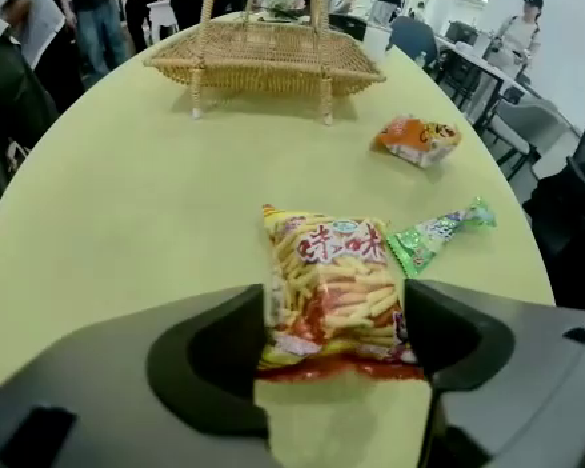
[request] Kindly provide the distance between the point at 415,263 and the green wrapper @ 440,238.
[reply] 31mm
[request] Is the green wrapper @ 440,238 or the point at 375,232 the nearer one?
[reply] The point at 375,232
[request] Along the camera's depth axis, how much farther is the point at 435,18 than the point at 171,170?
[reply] 1558mm
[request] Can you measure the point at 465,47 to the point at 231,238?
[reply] 1848mm
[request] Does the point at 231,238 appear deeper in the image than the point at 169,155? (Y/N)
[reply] N
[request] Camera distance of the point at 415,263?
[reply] 125mm
